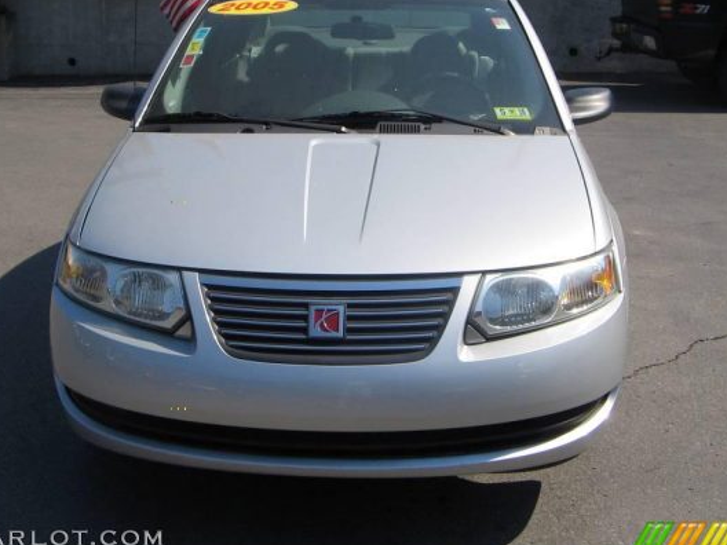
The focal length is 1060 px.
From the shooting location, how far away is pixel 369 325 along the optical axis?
3.17 meters

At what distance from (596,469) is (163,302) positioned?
1785 millimetres

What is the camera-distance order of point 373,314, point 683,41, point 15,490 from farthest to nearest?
point 683,41
point 15,490
point 373,314

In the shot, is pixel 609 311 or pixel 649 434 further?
pixel 649 434

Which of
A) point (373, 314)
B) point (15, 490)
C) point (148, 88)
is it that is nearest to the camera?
point (373, 314)

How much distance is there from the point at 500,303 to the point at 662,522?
1049 mm

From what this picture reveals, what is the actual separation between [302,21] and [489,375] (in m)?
2.41

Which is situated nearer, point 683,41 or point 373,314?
point 373,314

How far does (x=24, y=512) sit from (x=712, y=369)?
311 centimetres

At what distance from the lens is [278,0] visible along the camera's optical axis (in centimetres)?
505

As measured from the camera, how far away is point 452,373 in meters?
3.13

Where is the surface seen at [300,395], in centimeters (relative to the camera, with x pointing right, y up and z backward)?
(-18, -36, -311)

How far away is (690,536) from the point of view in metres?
3.57

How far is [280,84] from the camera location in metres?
4.67

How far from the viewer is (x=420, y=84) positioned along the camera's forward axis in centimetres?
469

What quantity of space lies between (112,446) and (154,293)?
50 cm

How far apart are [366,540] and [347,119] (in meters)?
1.76

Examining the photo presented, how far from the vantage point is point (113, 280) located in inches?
133

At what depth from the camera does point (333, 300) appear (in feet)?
10.4

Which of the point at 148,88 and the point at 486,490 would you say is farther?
the point at 148,88

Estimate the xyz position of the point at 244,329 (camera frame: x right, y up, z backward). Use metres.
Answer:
(-0.36, -0.17, -3.19)

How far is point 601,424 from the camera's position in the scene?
11.3ft

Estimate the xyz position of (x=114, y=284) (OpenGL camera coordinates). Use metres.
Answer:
(-0.79, -0.04, -3.37)
